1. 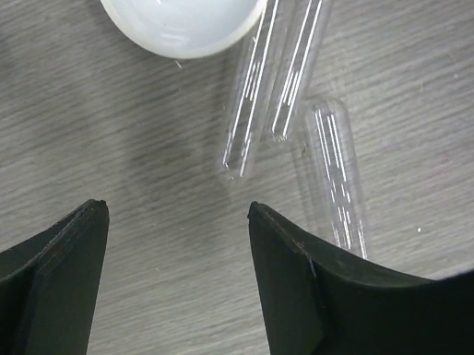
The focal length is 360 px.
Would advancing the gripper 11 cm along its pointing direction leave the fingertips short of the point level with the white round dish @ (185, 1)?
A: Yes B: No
B
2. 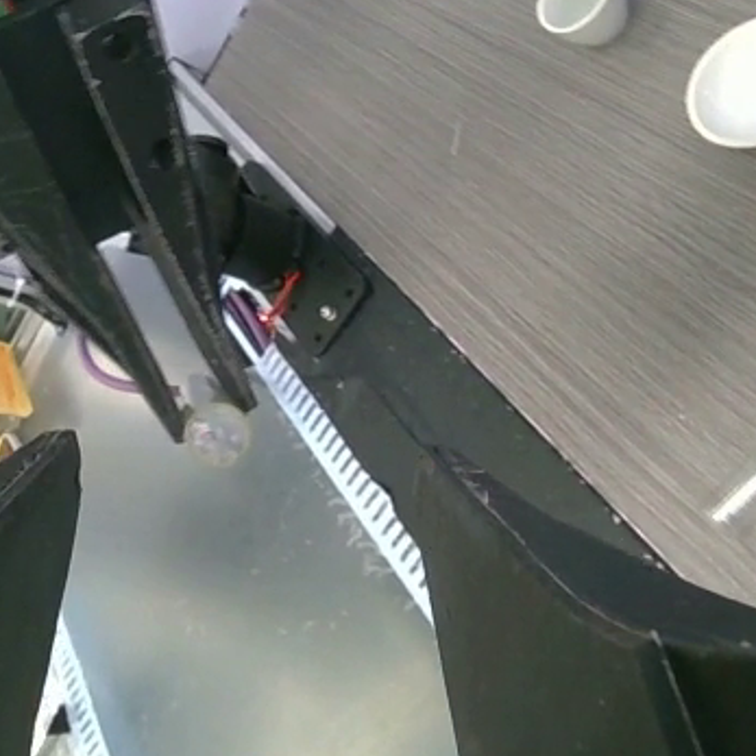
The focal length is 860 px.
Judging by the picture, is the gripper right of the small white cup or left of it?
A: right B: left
B
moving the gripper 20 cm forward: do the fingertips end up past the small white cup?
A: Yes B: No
B
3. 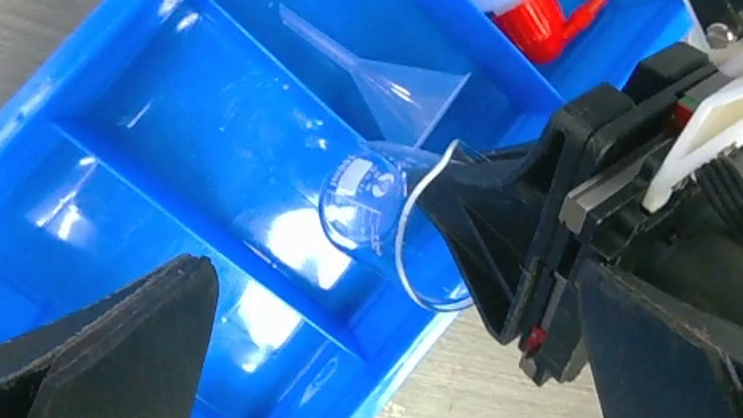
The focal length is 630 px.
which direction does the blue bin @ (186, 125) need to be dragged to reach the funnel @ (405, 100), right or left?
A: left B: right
B
